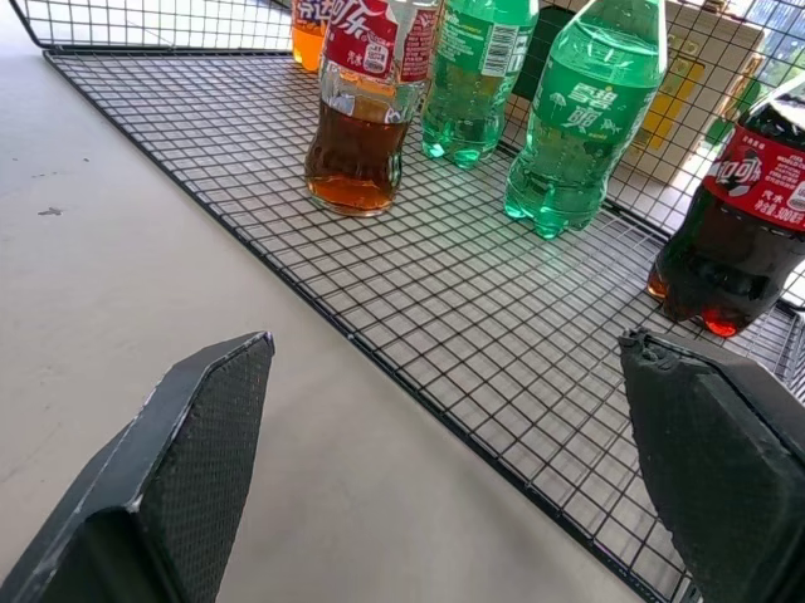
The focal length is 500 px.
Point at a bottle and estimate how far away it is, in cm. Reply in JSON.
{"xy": [605, 68], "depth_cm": 26.3}
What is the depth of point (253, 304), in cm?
19.1
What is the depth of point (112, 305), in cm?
17.2
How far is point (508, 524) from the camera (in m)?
0.144
